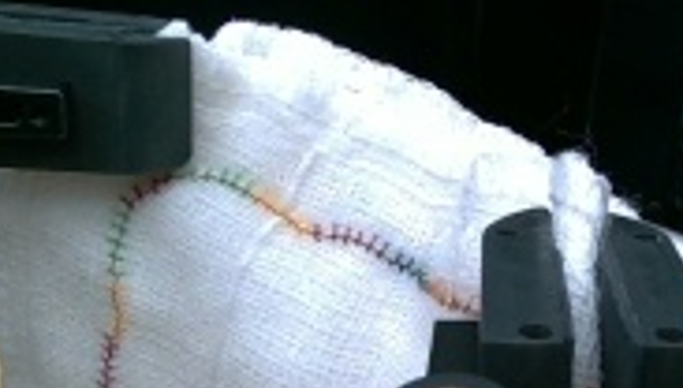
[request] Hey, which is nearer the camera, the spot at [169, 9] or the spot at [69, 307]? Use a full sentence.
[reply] In the depth comparison of the spot at [169, 9] and the spot at [69, 307], the closer one is the spot at [69, 307].
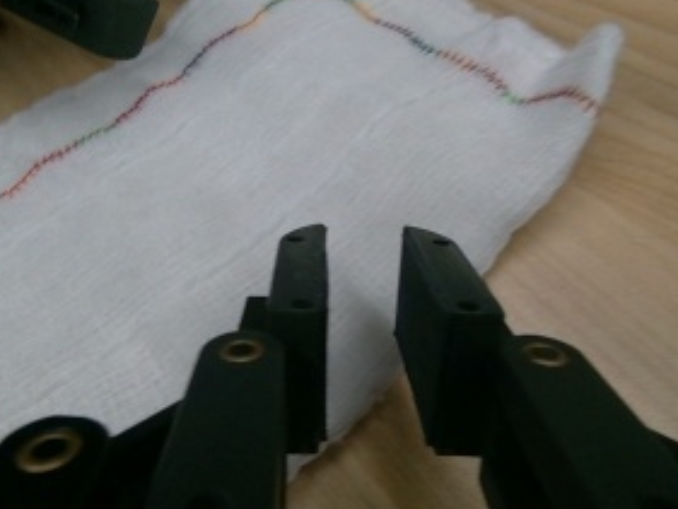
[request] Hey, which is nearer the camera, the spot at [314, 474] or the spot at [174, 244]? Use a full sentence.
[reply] In the depth comparison of the spot at [314, 474] and the spot at [174, 244], the closer one is the spot at [314, 474].
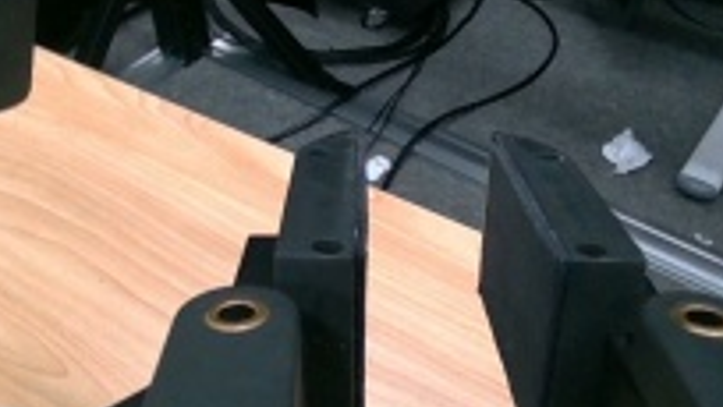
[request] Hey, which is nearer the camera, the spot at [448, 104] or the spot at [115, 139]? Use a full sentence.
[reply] In the depth comparison of the spot at [448, 104] and the spot at [115, 139], the closer one is the spot at [115, 139].
